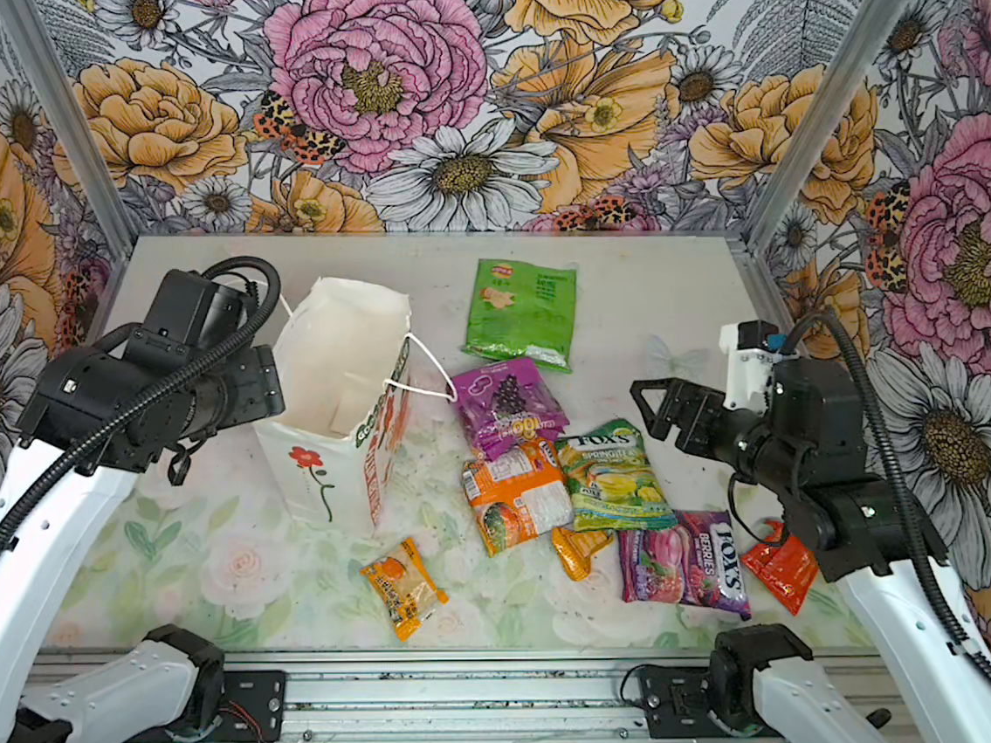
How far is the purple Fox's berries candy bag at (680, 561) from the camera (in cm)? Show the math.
Real size: about 15.2 cm
Edge pixels: (618, 561), (742, 561)
Apparent size = 742 - 618 = 124 px
Focal length: about 660 px
Distance = focal length * real size / apparent size = 660 * 15.2 / 124 = 80.9 cm
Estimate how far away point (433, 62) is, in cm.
100.1
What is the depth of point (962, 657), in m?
0.443
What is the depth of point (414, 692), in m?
0.774
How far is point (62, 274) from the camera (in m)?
1.048
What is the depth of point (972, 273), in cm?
80.6
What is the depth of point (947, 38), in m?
0.838
